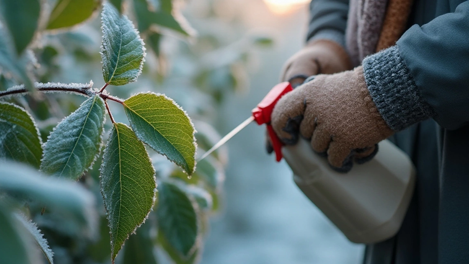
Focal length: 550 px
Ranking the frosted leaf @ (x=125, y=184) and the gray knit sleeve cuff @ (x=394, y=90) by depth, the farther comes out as the gray knit sleeve cuff.
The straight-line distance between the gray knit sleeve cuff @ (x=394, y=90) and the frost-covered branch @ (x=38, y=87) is 0.331 m.
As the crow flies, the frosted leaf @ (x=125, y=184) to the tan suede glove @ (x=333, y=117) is 0.231 m.
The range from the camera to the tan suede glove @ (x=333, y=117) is 0.568 m.
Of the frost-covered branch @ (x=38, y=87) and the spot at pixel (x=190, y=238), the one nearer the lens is the frost-covered branch @ (x=38, y=87).
